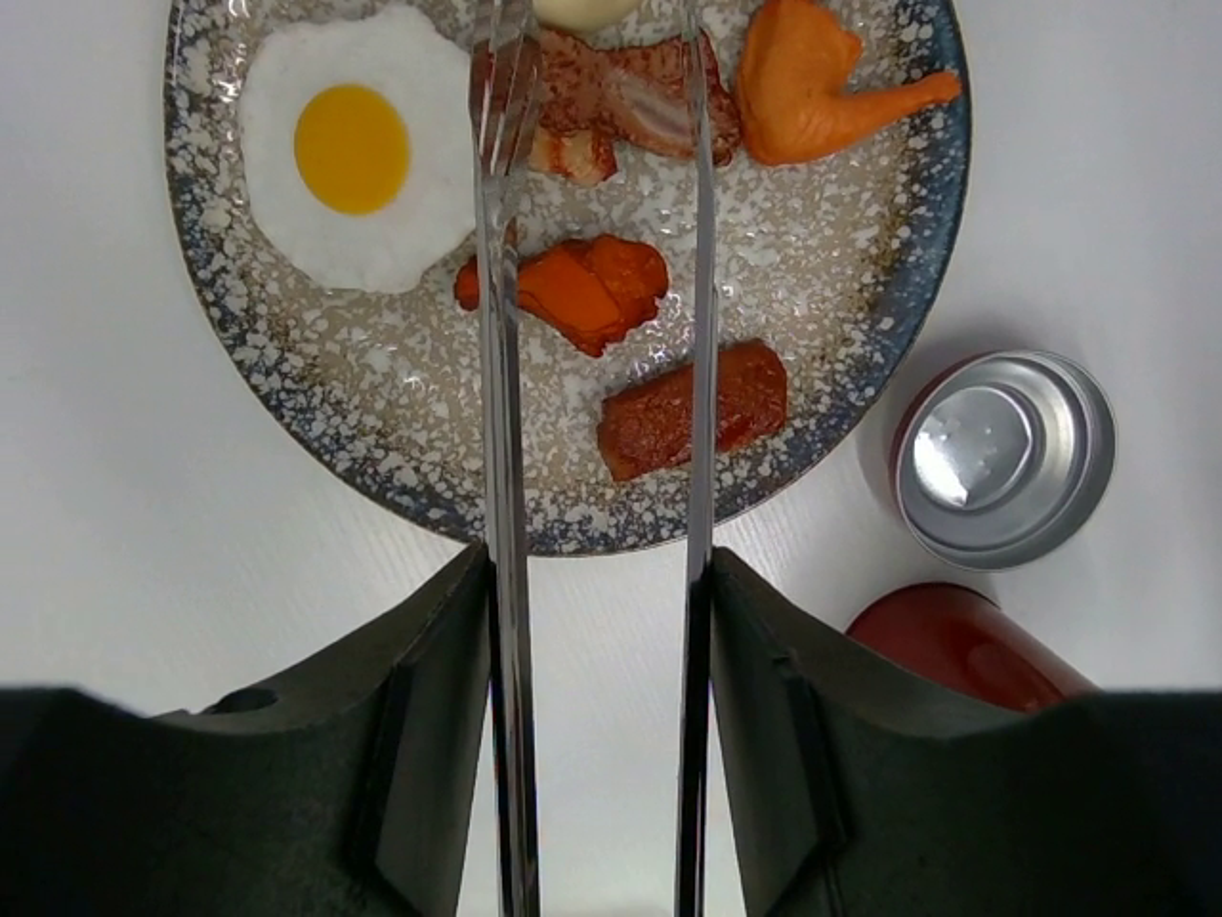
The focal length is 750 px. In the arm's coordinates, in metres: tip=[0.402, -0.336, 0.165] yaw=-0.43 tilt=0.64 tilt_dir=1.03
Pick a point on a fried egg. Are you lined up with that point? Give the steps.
Fried egg: pixel (354, 123)
Spot straight below the gripper: (577, 431)
Gap right in the picture ≈ -0.073 m
Gap up in the picture ≈ 0.105 m
Picture right, in the arm's axes = (cos(yaw), sin(yaw)) = (cos(-0.43), sin(-0.43)) = (0.909, -0.417)
Picture up, in the arm's axes = (-sin(yaw), cos(yaw)) = (0.417, 0.909)
Move = gap right × picture right + gap up × picture up = -0.073 × (0.909, -0.417) + 0.105 × (0.417, 0.909) = (-0.023, 0.126) m
New position = tip + move = (0.402, -0.336) + (-0.023, 0.126) = (0.379, -0.210) m
Distance to move = √((-0.023)² + 0.126²) = 0.128 m
Lined up (within 0.02 m)? 0.128 ≥ 0.02, so no
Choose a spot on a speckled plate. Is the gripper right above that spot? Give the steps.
Speckled plate: pixel (837, 243)
Spot straight below the gripper: (577, 431)
Gap right in the picture ≈ 0.096 m
Gap up in the picture ≈ 0.072 m
Picture right, in the arm's axes = (cos(yaw), sin(yaw)) = (cos(-0.43), sin(-0.43)) = (0.909, -0.417)
Picture up, in the arm's axes = (-sin(yaw), cos(yaw)) = (0.417, 0.909)
Move = gap right × picture right + gap up × picture up = 0.096 × (0.909, -0.417) + 0.072 × (0.417, 0.909) = (0.117, 0.025) m
New position = tip + move = (0.402, -0.336) + (0.117, 0.025) = (0.519, -0.311) m
Distance to move = √(0.117² + 0.025²) = 0.120 m
Lined up (within 0.02 m)? 0.120 ≥ 0.02, so no
